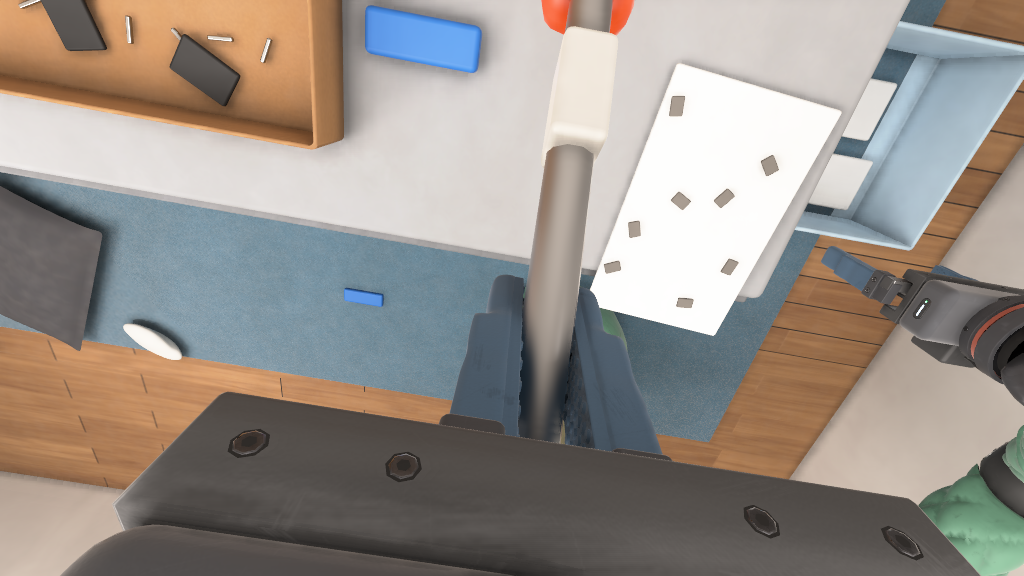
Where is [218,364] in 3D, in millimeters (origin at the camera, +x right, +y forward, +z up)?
(-1274, 1811, -332)

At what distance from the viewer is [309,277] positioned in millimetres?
1582

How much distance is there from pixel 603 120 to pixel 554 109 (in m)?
0.015

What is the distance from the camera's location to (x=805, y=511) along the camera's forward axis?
0.201ft

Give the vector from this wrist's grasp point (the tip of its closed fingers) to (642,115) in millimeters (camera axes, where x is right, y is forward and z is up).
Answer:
(174, 436, 250)

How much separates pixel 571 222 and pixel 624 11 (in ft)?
0.336

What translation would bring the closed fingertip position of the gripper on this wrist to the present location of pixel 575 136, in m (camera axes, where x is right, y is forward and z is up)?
(0.009, -0.026, 0.052)

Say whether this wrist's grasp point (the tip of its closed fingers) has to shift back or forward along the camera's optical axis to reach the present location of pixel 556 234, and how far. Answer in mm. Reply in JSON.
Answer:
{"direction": "back", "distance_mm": 30}

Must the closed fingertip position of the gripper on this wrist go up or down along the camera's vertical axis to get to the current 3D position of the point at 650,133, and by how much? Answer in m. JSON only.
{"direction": "up", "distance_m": 0.226}

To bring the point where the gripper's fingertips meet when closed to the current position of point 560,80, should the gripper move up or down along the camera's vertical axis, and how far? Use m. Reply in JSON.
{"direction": "up", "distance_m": 0.070}

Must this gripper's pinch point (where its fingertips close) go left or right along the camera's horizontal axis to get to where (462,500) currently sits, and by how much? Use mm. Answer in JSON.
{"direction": "left", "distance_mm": 17}

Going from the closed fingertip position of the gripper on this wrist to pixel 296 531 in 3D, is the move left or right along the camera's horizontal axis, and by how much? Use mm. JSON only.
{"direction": "left", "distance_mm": 35}

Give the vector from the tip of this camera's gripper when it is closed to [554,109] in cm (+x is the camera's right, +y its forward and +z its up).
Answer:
(0.3, -2.5, 6.0)

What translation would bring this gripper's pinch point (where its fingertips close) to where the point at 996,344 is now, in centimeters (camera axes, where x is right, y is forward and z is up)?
(35.3, 16.0, -3.6)

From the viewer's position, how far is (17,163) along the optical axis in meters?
0.664

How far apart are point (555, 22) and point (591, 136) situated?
7.8cm

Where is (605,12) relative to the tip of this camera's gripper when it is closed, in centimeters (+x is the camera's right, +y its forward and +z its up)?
(2.2, -0.7, 10.2)

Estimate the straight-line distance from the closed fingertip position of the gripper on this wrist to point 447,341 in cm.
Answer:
156.9

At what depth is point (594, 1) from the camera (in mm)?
144

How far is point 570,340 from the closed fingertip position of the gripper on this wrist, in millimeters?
36
